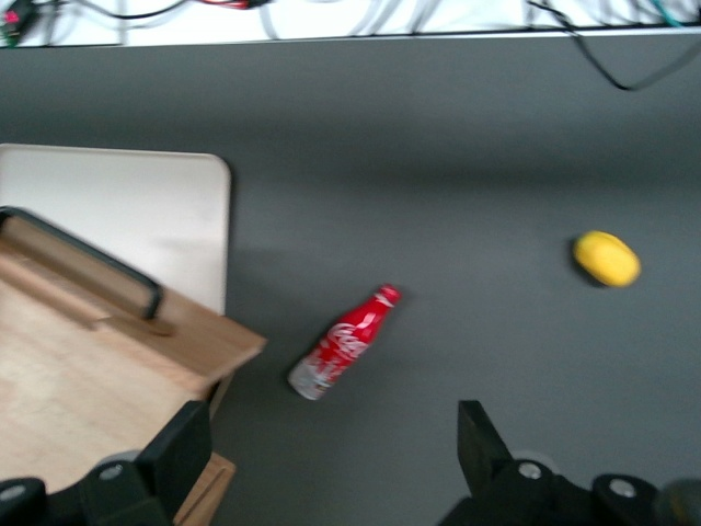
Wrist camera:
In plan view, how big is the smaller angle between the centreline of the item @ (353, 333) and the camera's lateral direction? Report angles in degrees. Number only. 47
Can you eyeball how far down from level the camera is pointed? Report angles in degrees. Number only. 83
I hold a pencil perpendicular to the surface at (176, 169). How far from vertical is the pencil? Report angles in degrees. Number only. 1
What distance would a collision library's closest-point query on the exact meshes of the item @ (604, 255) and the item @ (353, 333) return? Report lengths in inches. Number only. 9
